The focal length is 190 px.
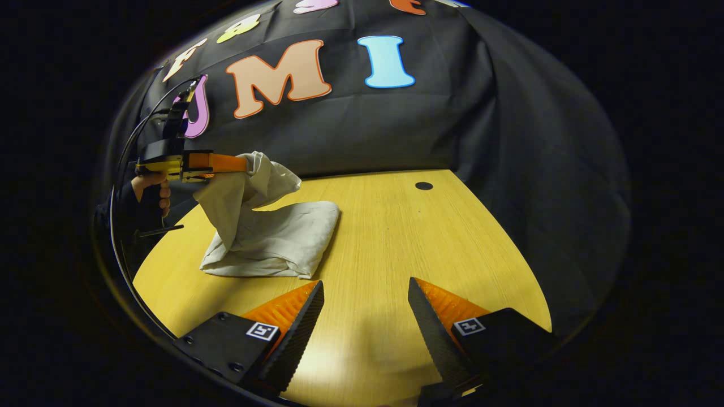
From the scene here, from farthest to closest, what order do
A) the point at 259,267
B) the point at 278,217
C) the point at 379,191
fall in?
the point at 379,191 → the point at 278,217 → the point at 259,267

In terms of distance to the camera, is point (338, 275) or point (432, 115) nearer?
point (338, 275)

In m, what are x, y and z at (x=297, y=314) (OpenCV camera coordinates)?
(-0.040, 0.074, 0.089)

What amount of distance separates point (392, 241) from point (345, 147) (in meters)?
0.41

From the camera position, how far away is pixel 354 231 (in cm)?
39.3

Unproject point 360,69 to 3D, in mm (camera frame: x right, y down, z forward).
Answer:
(-9, -500, 422)

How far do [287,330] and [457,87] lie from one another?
28.85 inches

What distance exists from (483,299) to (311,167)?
674mm

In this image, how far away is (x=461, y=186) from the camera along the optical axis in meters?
0.51

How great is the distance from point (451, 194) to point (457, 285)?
1.068 ft

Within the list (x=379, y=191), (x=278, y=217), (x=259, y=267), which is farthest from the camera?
(x=379, y=191)

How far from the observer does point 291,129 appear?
55.3cm

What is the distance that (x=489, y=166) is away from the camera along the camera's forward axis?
57.2 cm

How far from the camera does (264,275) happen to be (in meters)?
0.28

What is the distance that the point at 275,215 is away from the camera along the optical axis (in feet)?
1.37

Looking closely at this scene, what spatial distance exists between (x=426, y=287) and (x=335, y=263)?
22.2 cm

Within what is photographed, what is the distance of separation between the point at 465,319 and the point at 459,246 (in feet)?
0.90

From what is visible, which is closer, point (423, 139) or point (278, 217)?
point (278, 217)

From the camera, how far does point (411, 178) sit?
59.6 centimetres

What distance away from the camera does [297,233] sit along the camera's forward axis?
35.2cm

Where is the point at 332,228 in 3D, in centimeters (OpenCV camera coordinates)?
(-6.4, 4.8, 37.8)

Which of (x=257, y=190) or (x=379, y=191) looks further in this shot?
(x=379, y=191)

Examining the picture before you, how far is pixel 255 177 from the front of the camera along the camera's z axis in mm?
308
